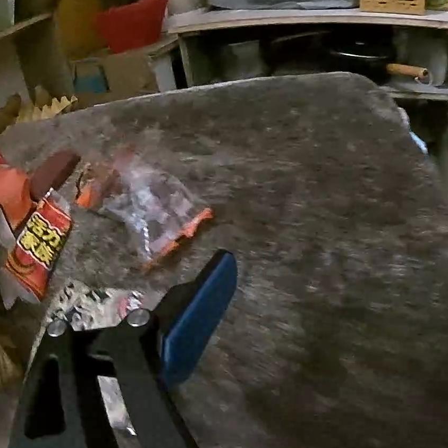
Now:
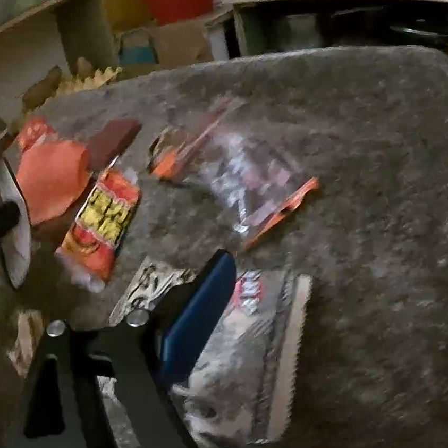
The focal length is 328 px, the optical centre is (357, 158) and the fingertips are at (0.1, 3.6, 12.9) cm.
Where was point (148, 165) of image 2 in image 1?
[76, 196]
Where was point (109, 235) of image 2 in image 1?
[44, 257]
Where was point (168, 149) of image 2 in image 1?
[91, 181]
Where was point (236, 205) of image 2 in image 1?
[141, 233]
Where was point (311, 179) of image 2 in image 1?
[205, 209]
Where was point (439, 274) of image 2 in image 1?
[305, 299]
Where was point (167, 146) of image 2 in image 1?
[90, 179]
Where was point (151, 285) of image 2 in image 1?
[65, 300]
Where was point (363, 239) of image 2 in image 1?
[243, 264]
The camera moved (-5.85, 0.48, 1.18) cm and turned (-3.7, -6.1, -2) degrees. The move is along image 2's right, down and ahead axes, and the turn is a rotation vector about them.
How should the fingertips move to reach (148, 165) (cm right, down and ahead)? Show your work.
Match in image 1: (76, 196)
Lens distortion: too large to triangulate
Depth by eye ≈ 22.0 cm
Right of the camera ≈ -16.4 cm
Down from the camera ≈ 0.6 cm
Offset = (right, down, depth) − fingertips = (-16.4, 0.6, 22.0) − (0.1, 3.6, 12.9) = (-16.5, -3.0, 9.1) cm
Between the fingers? no
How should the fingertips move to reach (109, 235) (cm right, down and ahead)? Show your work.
Match in image 1: (44, 257)
Lens distortion: too large to triangulate
Depth by eye ≈ 18.2 cm
Right of the camera ≈ -17.9 cm
Down from the camera ≈ 5.6 cm
Offset = (right, down, depth) − fingertips = (-17.9, 5.6, 18.2) − (0.1, 3.6, 12.9) = (-18.0, 2.0, 5.3) cm
Between the fingers? no
